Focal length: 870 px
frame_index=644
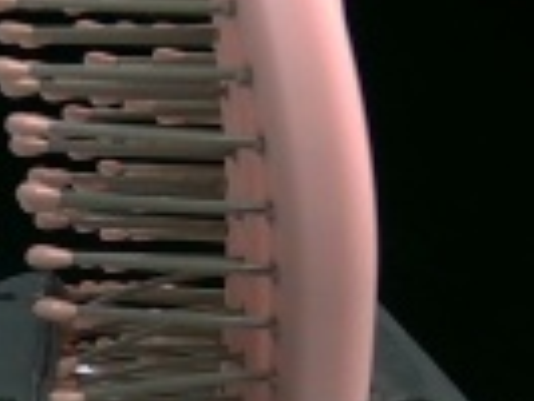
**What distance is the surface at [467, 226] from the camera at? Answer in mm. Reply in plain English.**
Looks like 1102 mm.

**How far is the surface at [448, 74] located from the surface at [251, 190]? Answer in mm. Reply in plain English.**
That's roughly 1050 mm.

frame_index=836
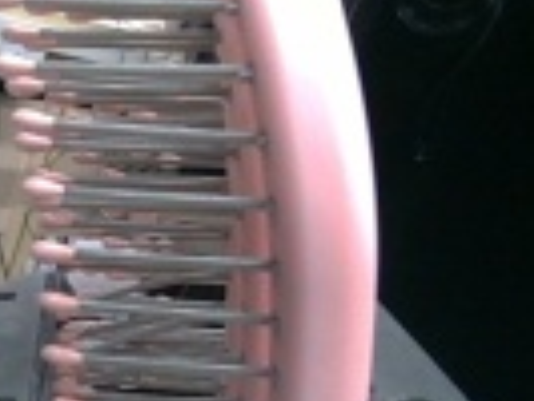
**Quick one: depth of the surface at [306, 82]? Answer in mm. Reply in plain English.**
Somewhere near 78 mm.

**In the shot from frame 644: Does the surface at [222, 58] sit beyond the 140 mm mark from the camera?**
No.

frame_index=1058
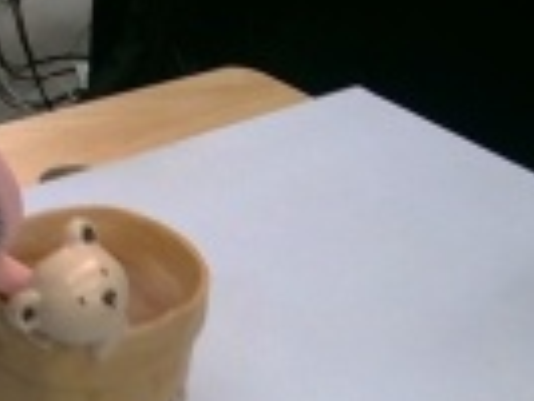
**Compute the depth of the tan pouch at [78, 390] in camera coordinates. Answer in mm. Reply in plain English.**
Close to 240 mm.

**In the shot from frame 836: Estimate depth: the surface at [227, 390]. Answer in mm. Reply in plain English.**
That's 85 mm.

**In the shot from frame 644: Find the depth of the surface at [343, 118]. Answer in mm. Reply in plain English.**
The depth is 78 mm.

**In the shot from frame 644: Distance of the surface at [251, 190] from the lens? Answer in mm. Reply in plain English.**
Estimated at 81 mm.

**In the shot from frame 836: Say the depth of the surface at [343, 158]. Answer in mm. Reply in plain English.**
Somewhere near 79 mm.

